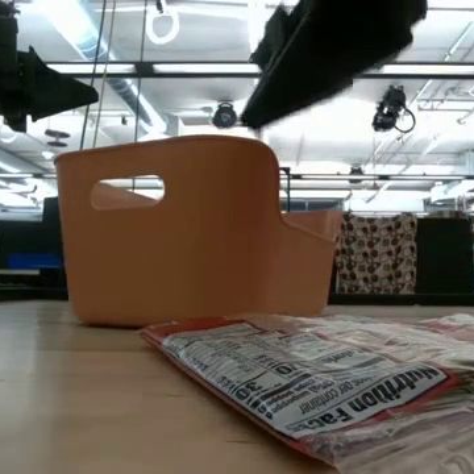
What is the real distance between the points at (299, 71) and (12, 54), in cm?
30.8
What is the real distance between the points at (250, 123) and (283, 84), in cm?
2.7
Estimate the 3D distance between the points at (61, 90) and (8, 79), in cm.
8.6
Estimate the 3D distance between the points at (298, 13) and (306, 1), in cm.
3.6
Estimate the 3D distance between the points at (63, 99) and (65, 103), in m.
0.010
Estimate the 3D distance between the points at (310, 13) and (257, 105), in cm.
4.7
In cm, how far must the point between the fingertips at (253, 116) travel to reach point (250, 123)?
0.7
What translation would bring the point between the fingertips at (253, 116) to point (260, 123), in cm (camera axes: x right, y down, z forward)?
0.3, 0.1, 0.8
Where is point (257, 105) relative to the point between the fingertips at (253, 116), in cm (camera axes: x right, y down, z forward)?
0.2, -0.2, -1.0
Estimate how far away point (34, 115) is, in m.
0.477
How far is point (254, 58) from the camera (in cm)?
30.5
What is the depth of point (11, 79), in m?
0.379
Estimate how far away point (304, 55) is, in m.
0.200
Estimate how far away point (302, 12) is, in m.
0.241
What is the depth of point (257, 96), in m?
0.200
